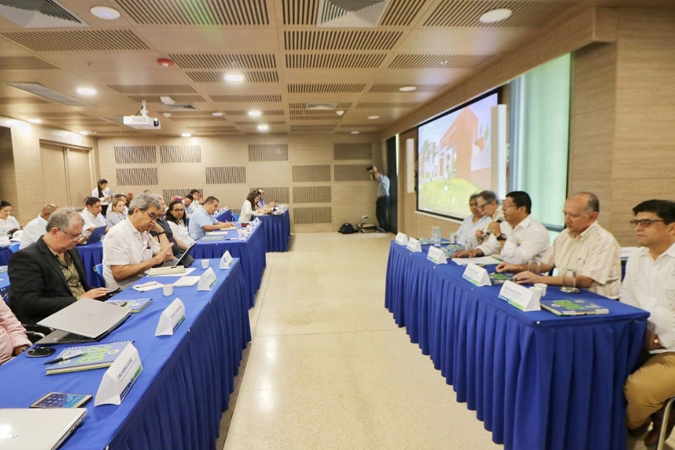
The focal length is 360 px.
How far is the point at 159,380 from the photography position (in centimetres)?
133

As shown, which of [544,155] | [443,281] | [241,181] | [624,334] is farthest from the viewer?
[241,181]

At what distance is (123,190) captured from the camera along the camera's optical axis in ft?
32.8

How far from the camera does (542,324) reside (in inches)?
70.5

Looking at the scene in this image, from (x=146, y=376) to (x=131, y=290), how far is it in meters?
1.25

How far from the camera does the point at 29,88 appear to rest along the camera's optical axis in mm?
4691

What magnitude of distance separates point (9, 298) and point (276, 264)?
4.70 m

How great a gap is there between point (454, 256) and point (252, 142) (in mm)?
8261

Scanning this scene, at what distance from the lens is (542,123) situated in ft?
14.3

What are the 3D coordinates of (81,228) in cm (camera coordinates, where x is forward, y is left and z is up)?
(228, 172, -2)

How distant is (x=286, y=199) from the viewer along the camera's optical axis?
10597 millimetres

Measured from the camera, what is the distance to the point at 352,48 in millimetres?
3667

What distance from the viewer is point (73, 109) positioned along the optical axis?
6.12 m

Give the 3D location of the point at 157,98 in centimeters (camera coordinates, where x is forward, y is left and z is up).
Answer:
(549, 289, 202)

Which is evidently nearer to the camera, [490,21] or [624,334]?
[624,334]

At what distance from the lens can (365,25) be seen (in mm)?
3134

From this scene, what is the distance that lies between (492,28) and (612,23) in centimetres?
89

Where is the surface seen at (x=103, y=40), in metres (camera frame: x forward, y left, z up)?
(3.16, 2.19, 1.72)

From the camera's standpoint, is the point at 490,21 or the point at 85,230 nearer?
the point at 490,21

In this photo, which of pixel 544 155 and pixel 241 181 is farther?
pixel 241 181

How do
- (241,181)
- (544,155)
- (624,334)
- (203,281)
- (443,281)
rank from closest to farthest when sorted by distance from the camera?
1. (624,334)
2. (203,281)
3. (443,281)
4. (544,155)
5. (241,181)

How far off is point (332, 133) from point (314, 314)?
23.7ft

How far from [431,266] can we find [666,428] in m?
1.59
